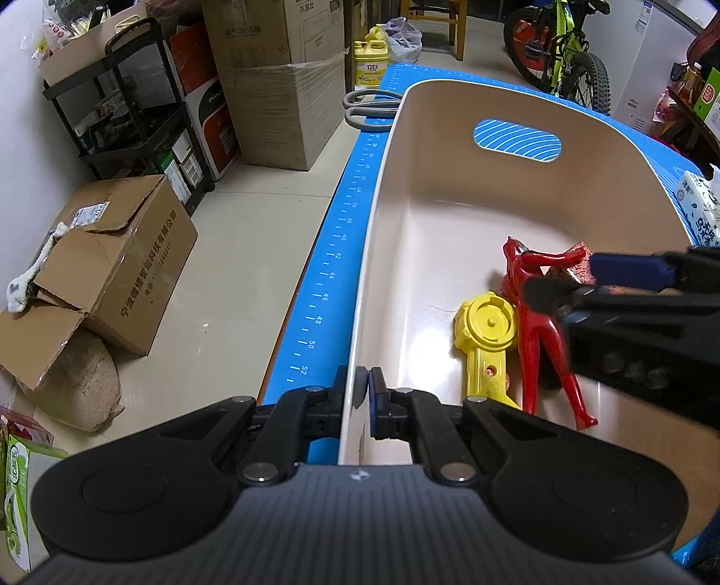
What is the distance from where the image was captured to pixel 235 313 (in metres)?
0.74

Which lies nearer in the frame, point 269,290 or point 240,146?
point 269,290

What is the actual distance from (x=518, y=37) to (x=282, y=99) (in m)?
1.41

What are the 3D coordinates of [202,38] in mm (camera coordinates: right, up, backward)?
(-433, 681, -622)

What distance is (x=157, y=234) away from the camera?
0.68 m

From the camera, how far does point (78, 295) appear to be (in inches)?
19.40

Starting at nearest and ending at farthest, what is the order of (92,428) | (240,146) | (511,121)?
(511,121) → (92,428) → (240,146)

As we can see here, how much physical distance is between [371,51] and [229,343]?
1197 mm

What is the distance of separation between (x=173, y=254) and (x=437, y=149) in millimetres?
732

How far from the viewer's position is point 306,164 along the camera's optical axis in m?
0.96

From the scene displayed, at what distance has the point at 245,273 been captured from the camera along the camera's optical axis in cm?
80.1

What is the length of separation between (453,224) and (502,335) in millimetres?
121

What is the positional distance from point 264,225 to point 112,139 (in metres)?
0.52

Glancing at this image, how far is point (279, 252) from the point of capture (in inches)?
32.75

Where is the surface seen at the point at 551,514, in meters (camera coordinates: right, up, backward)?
(0.032, -0.038, -0.042)

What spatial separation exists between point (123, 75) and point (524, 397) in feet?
3.66

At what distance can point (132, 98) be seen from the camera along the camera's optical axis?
680 millimetres

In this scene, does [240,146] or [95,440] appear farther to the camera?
[240,146]

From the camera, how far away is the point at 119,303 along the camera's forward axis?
22.42 inches

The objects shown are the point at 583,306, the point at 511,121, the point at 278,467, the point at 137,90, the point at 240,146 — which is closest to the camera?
the point at 278,467

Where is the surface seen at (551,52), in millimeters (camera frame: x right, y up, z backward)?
(651, 848, -815)

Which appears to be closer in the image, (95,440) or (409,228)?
(409,228)

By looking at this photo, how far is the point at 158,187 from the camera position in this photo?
2.138ft
